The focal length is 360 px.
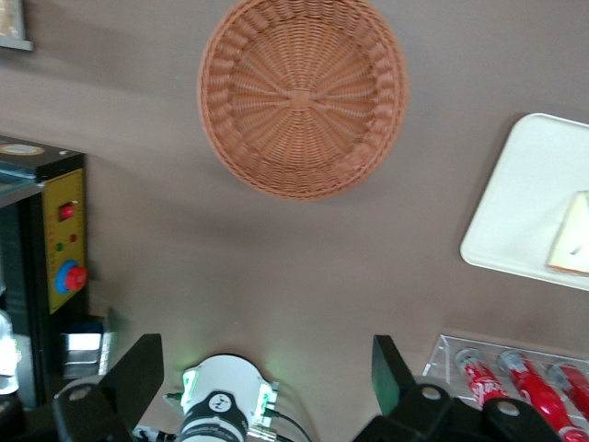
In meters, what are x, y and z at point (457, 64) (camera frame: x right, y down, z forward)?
(0.237, -0.237, 0.524)

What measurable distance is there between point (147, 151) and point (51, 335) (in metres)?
0.355

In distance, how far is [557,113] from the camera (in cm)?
54.3

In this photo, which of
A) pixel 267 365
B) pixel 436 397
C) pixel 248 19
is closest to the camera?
pixel 436 397

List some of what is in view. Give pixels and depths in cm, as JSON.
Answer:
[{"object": "sandwich", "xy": [573, 234], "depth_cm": 61.1}, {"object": "basket", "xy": [304, 92], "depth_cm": 53.4}, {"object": "tray", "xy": [525, 202], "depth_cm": 59.4}]

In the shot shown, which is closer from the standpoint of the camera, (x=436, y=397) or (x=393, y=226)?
(x=436, y=397)

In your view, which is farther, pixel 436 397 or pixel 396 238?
pixel 396 238

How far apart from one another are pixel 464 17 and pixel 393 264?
400 mm

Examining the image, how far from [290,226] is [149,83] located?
12.65 inches

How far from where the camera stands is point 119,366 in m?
0.120

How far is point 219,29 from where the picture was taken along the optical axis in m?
0.469

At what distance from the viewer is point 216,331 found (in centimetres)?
72.0

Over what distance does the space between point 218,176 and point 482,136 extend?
1.413 feet

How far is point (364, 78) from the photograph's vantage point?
524mm

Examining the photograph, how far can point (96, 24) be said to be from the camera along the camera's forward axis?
524 mm

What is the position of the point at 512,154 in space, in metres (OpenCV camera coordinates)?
(0.343, -0.114, 0.566)

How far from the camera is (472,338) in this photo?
0.703 m

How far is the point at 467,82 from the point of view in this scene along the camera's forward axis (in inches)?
20.94
